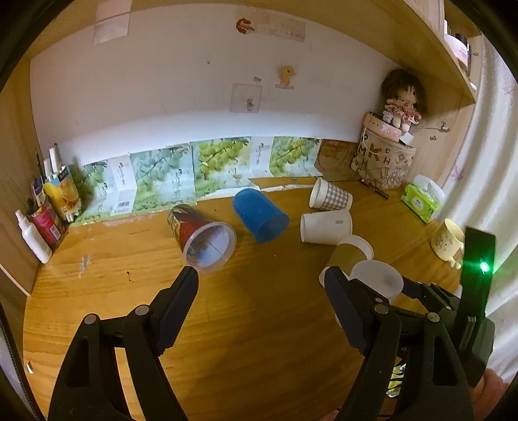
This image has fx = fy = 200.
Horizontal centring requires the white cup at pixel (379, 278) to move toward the left.
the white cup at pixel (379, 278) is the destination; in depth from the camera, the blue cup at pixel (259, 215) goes closer
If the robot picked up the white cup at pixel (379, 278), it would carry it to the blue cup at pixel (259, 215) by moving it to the left in the frame.
